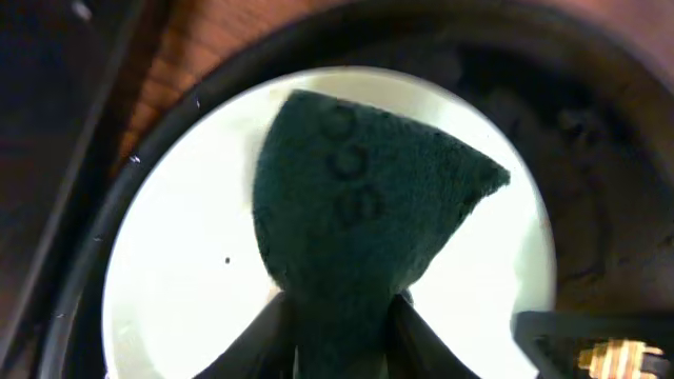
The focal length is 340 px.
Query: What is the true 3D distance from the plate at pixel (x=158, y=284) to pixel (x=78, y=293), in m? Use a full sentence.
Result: The estimated distance from pixel (x=78, y=293) to the plate at pixel (x=158, y=284) is 0.027m.
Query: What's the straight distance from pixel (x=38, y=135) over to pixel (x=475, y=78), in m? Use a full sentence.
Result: The actual distance between pixel (x=38, y=135) and pixel (x=475, y=78) is close to 0.193m.
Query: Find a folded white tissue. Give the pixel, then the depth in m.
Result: I can't spot any folded white tissue.
